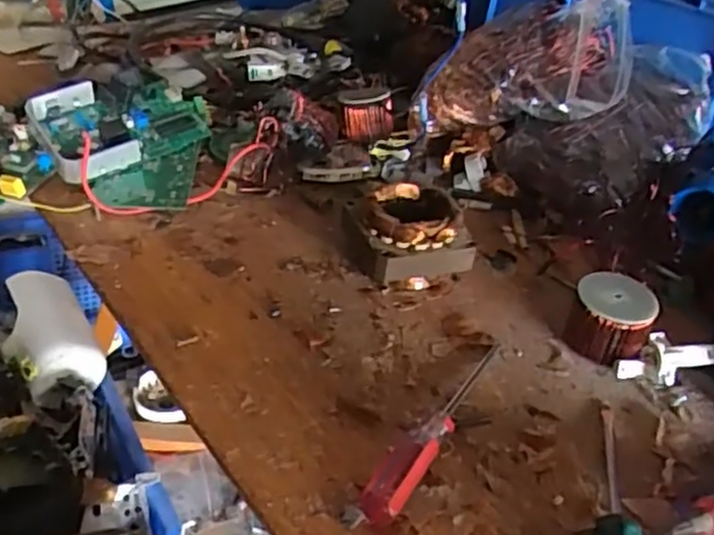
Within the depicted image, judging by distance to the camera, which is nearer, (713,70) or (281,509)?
(281,509)

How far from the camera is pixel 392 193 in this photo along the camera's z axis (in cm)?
55.0

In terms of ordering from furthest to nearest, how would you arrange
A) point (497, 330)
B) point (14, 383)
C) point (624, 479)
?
point (14, 383) → point (497, 330) → point (624, 479)

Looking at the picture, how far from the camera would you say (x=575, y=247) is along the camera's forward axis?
0.560 m

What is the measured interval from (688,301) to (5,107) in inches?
25.31

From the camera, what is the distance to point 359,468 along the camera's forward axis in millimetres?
392

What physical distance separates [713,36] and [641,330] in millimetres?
361

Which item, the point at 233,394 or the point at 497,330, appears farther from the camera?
the point at 497,330

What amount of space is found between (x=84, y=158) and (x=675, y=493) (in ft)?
1.610

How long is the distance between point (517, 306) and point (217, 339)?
22.5 centimetres

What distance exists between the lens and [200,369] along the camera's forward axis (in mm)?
445

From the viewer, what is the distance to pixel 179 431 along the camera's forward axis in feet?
4.195

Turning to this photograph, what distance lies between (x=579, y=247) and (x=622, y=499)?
0.714 ft

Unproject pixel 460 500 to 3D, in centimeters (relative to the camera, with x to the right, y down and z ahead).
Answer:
(5.6, 12.5, 38.4)

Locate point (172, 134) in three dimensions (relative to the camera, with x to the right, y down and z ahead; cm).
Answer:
(-16.9, -12.2, 64.0)

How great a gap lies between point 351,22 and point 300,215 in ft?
1.361

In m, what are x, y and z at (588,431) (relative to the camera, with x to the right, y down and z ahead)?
(0.142, 0.101, 0.438)

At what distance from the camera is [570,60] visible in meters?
0.637

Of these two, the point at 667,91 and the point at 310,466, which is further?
the point at 667,91

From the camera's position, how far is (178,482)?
122.0cm

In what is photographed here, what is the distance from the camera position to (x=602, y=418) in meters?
0.448

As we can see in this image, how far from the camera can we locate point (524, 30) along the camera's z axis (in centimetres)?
64.2

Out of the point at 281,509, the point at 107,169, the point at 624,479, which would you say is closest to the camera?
the point at 281,509
